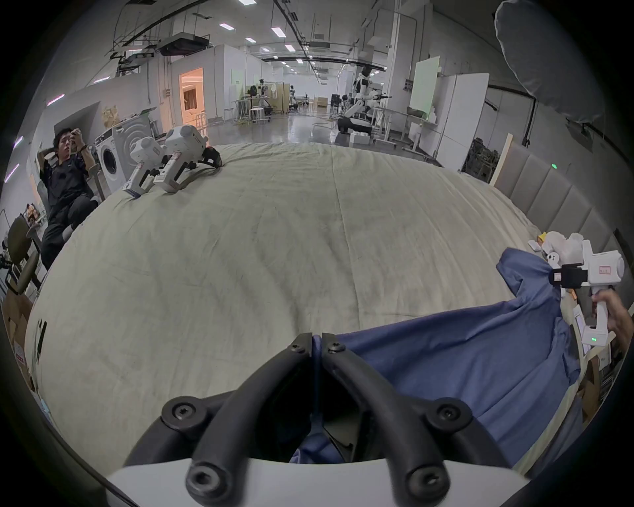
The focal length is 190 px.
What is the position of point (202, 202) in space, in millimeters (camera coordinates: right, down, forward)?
(-258, -116, 361)

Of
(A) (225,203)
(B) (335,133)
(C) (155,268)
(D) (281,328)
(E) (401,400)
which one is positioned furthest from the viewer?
(B) (335,133)

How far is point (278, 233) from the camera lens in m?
0.30

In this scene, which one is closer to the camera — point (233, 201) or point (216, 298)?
point (216, 298)

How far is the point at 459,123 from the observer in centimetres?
178.9

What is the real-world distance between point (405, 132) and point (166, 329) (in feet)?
17.36

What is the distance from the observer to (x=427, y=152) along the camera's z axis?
291.9 cm

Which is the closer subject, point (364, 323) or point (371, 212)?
point (364, 323)

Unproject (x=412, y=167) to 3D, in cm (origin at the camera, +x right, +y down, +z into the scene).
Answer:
(39.7, -36.1, 66.0)

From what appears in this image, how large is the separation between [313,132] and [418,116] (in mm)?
2133

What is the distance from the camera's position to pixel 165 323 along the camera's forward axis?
0.565ft

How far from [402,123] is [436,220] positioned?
507.0 centimetres

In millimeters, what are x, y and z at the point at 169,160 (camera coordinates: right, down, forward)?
(-427, -271, 386)

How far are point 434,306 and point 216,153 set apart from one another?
2.255 ft

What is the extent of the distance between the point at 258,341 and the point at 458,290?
0.990 ft

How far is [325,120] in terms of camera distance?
171.21 inches

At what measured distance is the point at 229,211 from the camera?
0.34 meters

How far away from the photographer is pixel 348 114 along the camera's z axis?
9.869ft

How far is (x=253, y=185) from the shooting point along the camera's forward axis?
0.42 meters

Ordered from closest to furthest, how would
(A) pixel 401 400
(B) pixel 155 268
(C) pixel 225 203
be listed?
(A) pixel 401 400
(B) pixel 155 268
(C) pixel 225 203

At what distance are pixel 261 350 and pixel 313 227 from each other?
21.1 cm

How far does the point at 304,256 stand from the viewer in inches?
10.65

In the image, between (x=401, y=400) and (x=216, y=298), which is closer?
(x=401, y=400)
